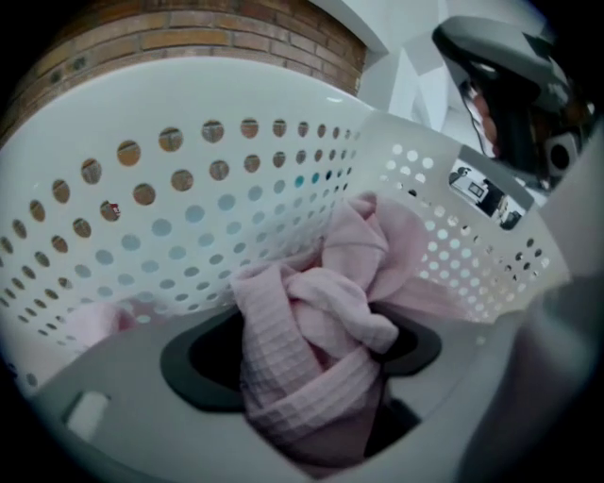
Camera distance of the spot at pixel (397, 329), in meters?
It's roughly 0.063 m from the lens.
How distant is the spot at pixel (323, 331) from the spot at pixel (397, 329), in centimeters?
roughly 4.5 cm
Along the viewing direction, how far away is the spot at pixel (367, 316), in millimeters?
The depth is 73 mm.
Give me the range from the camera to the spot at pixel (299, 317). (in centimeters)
It's 8.7 cm away.
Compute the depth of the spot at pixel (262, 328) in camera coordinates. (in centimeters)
The spot at pixel (262, 328) sits about 8.1 cm away.
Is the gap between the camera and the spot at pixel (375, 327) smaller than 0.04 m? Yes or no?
No
